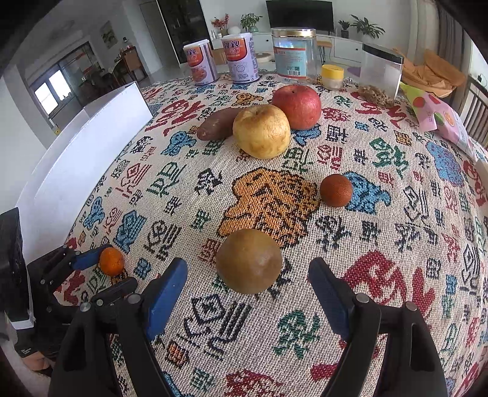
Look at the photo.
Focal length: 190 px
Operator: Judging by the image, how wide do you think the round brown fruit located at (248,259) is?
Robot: ~0.044 meters
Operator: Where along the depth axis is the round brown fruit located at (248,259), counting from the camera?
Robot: ~0.113 meters
